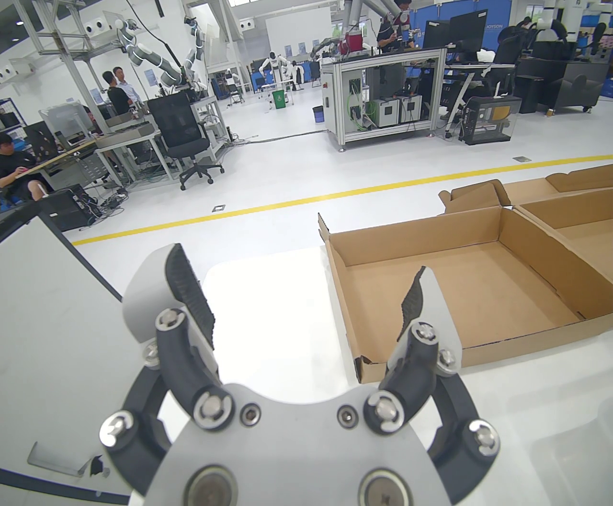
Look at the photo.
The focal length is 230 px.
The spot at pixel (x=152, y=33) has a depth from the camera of 3.4 m.
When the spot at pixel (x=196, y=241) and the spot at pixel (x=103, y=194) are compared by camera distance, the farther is the spot at pixel (x=103, y=194).
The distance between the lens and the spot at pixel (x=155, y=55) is 2.6 m.
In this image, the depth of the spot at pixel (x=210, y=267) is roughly 1.7 m.
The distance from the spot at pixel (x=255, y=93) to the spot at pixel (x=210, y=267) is 6.6 m.
